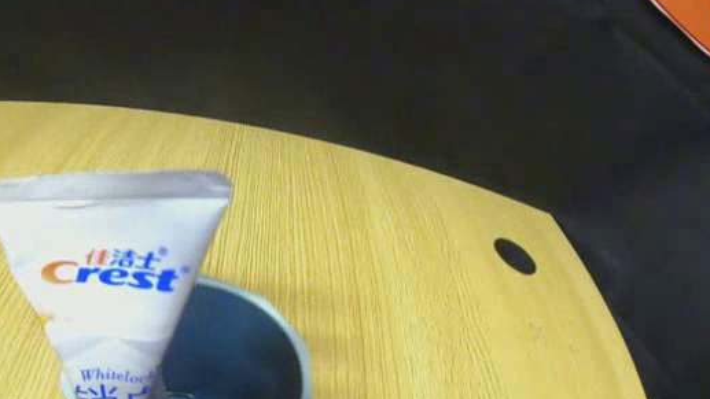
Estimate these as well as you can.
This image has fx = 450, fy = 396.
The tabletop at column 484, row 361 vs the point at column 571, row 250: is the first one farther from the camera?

No.

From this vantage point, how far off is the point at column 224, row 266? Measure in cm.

It's about 27.3 centimetres away.

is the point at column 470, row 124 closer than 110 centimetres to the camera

Yes.

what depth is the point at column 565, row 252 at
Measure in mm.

About 494 millimetres.

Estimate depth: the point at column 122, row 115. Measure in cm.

Depth: 40.6 centimetres.

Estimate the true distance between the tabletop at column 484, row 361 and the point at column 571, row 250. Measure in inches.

That's roughly 11.7 inches.

